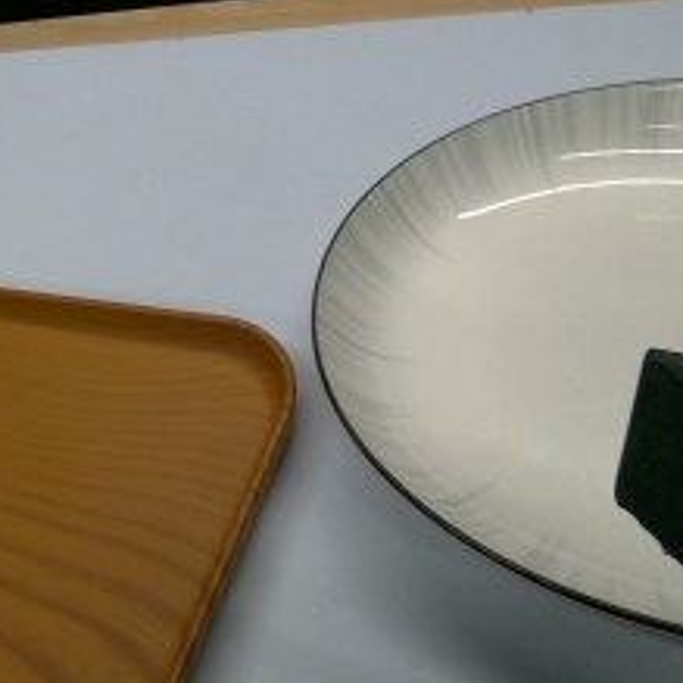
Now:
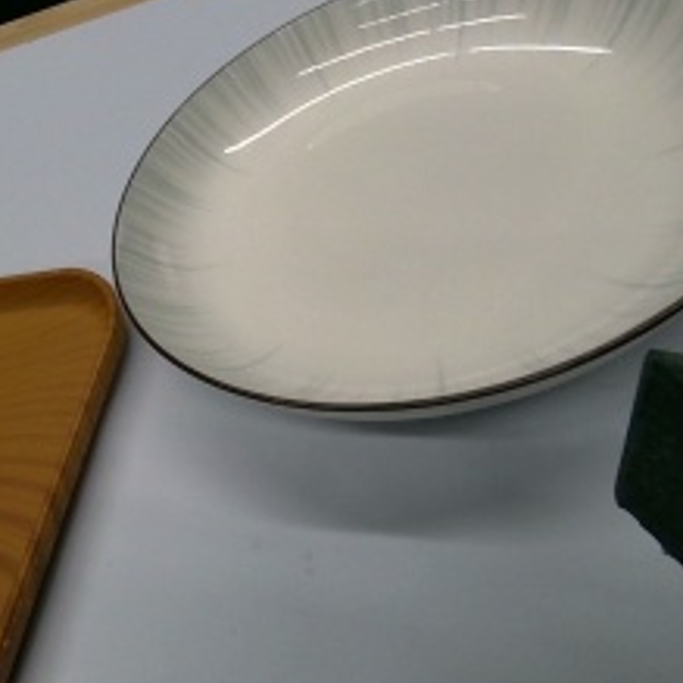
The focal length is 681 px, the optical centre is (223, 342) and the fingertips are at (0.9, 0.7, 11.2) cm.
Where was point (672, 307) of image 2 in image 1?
out of view
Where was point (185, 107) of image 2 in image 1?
[399, 169]
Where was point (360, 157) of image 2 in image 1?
[582, 272]
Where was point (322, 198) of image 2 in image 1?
[535, 309]
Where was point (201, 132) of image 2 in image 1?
[408, 203]
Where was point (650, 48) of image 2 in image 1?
out of view
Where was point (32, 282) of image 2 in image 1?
[186, 321]
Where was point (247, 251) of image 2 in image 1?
[445, 350]
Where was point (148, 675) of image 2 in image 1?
out of view
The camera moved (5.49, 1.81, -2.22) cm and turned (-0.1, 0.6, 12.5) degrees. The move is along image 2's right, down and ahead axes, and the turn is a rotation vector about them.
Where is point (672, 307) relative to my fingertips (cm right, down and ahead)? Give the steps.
Match in image 1: out of view, so can't triangulate
Estimated depth ~ 12.7 cm
Right of the camera = (x - centre x) * depth / focal length = (672 - 223) * 12.7 / 681 = 8.4 cm
Down from the camera = (y - centre y) * depth / focal length = (307 - 342) * 12.7 / 681 = -0.7 cm
From the fingertips = (right, down, depth) - fingertips = (8.4, -0.7, 12.7) - (0.9, 0.7, 11.2) = (7.5, -1.4, 1.5) cm
Would closing now pinch that exact spot? no
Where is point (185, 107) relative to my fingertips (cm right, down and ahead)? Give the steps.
Match in image 1: (399, 169)
Lens distortion: small
Corrected for the turn = (399, 169) rotated by (0.1, -0.6, -12.5) degrees = (350, 135)
Shift in x = 350 - 185 = 165 px
Pixels from centre = 350 - 223 = 127 px
Depth = (focal length * move right - pixels from centre * move ahead) / shift = (681 * 5.49 - 127 * (-2.22)) / 165 = (3738.69 - (-281.94)) / 165 = 4020.63 / 165 = 24.4 cm
Right of the camera = (x - centre x) * depth / focal length = (185 - 223) * 24.4 / 681 = -1.4 cm
Down from the camera = (y - centre y) * depth / focal length = (107 - 342) * 24.4 / 681 = -8.4 cm
From the fingertips = (right, down, depth) - fingertips = (-1.4, -8.4, 24.4) - (0.9, 0.7, 11.2) = (-2.3, -9.1, 13.2) cm
Would closing now pinch that exact spot? no
